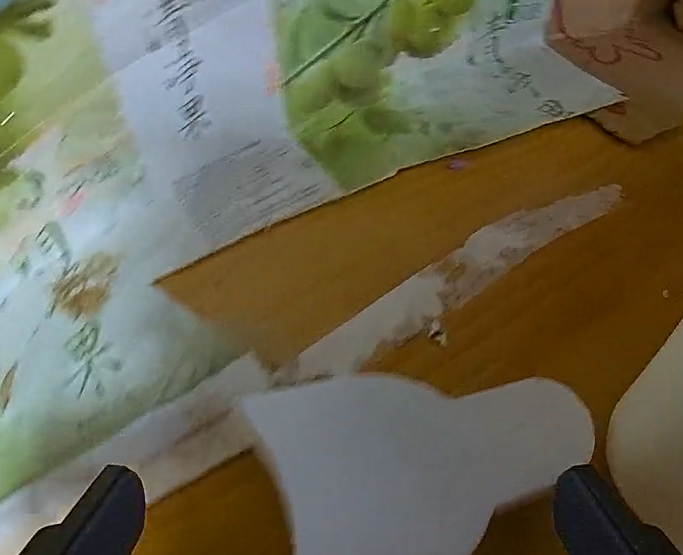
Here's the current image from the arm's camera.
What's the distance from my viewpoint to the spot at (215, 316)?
0.161 m

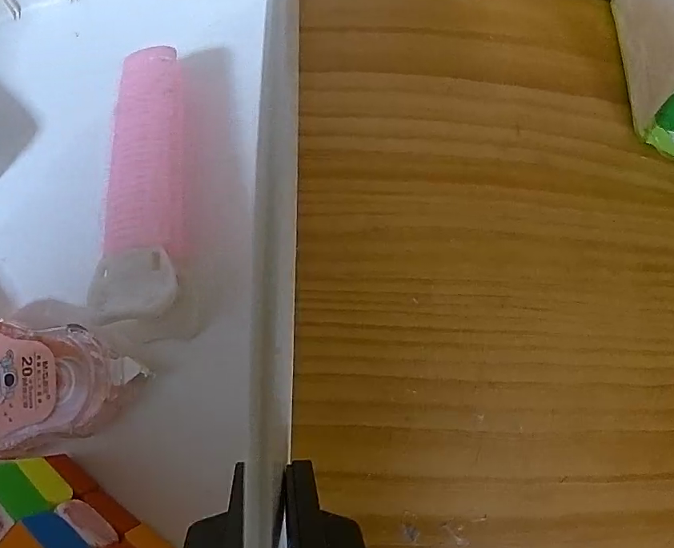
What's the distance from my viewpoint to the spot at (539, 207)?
0.168 m

